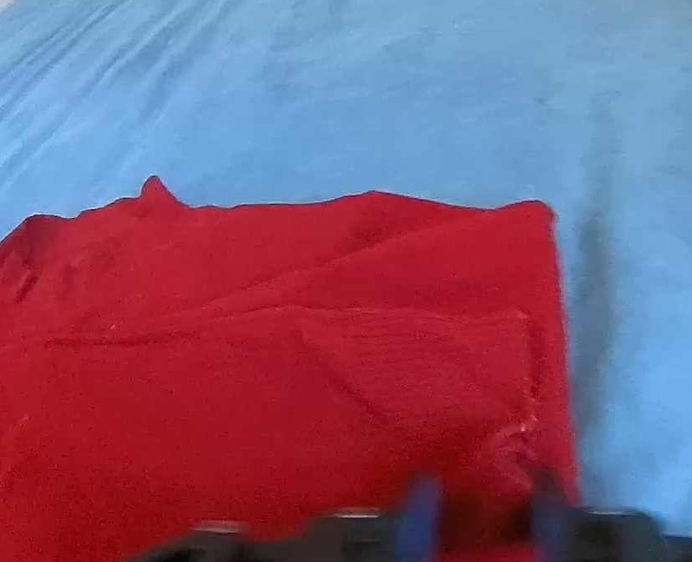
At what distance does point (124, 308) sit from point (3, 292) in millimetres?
85

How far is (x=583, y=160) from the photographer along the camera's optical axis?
22.6cm

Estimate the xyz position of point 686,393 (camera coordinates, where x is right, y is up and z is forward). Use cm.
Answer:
(8.7, -2.8, 14.0)

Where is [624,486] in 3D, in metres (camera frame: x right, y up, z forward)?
(0.065, -0.048, 0.129)

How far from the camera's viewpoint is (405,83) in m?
0.31

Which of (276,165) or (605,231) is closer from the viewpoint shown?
(605,231)

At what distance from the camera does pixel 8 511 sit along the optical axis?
15.8cm

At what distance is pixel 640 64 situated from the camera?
27.9cm

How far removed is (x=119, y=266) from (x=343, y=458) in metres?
0.13

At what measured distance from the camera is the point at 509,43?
1.076ft

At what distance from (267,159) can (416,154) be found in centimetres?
6.9

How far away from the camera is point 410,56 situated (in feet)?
1.11

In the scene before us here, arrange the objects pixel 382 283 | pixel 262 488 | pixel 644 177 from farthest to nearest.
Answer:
1. pixel 644 177
2. pixel 382 283
3. pixel 262 488

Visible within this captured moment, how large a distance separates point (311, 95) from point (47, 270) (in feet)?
0.53

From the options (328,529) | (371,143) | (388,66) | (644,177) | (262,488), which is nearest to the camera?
(328,529)

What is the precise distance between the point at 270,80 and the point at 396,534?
1.020ft

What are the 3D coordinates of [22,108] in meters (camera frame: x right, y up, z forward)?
(-0.277, 0.147, 0.457)

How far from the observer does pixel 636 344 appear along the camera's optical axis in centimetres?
15.6

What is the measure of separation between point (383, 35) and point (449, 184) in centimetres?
18.8

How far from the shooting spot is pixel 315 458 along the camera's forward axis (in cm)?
14.1

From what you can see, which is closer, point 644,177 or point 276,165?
point 644,177

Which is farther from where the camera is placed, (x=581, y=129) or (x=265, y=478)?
(x=581, y=129)

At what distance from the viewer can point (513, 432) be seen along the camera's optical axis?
12.7cm
